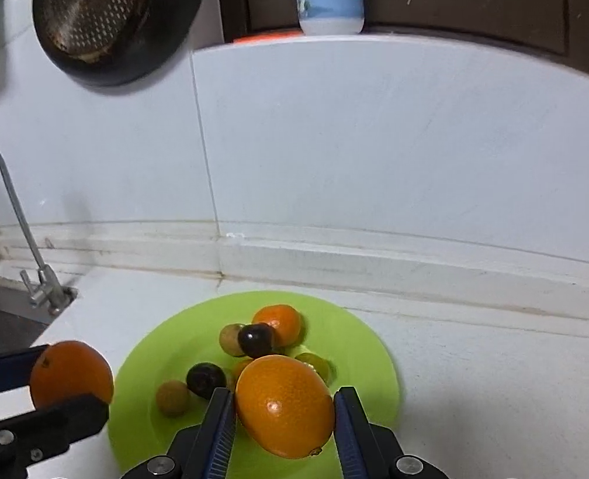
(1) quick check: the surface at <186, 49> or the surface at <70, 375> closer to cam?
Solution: the surface at <70, 375>
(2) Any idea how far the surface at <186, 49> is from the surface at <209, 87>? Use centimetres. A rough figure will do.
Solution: 5 centimeters
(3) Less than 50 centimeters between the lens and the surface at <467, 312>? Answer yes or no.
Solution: yes
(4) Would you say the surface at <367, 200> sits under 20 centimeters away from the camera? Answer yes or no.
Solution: no
